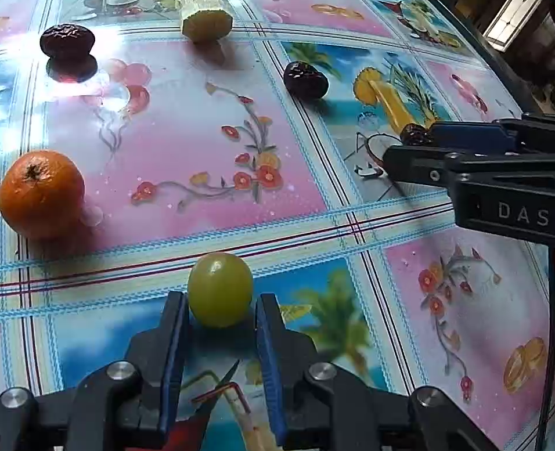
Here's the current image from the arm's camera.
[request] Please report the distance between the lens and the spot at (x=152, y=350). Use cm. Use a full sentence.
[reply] The camera sees the spot at (x=152, y=350) at a depth of 8.3 cm.
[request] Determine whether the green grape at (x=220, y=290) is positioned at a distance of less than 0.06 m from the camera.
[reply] No.
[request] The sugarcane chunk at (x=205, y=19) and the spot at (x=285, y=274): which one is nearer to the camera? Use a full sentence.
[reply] The sugarcane chunk at (x=205, y=19) and the spot at (x=285, y=274) differ in depth, and the closer of them is the spot at (x=285, y=274).
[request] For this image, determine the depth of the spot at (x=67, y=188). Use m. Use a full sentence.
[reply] The spot at (x=67, y=188) is at a depth of 0.107 m.
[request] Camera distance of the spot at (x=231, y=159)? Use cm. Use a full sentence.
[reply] The z-distance from the camera to the spot at (x=231, y=159) is 16.1 cm.
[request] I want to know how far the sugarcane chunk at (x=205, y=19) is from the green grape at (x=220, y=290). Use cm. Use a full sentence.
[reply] The Euclidean distance from the sugarcane chunk at (x=205, y=19) to the green grape at (x=220, y=290) measures 15.0 cm.
